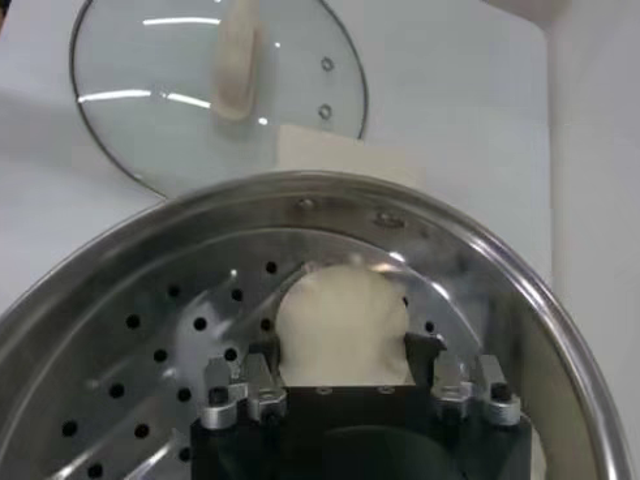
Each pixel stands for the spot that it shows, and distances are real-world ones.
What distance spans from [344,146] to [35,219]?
10.95 inches

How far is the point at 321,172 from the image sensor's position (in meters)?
0.23

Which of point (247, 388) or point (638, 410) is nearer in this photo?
point (247, 388)

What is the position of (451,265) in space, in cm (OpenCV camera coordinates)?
(7.9, 1.5, 25.5)

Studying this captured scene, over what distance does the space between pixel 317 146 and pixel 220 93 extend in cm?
21.7

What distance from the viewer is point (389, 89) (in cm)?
48.3

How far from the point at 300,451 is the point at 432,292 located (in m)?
0.16

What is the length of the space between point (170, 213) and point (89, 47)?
281 mm

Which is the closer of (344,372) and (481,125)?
(344,372)

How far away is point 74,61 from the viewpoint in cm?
39.3

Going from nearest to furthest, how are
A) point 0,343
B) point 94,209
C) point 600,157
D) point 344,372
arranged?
1. point 0,343
2. point 344,372
3. point 94,209
4. point 600,157

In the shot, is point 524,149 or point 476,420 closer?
point 476,420

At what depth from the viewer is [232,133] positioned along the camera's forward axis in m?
0.42

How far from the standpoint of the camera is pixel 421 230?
24.6 cm

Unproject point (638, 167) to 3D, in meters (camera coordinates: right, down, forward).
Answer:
(0.325, -0.074, 0.431)

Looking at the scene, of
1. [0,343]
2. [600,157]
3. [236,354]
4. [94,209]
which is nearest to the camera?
[0,343]

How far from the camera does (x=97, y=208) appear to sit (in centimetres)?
36.8

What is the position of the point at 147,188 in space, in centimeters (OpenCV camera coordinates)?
(-15.3, -4.6, 38.4)

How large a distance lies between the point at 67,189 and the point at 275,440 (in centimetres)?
32.2

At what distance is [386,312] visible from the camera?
23.1 centimetres

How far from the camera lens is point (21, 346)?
155 mm

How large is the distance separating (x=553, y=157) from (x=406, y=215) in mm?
394

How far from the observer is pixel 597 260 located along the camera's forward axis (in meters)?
0.45
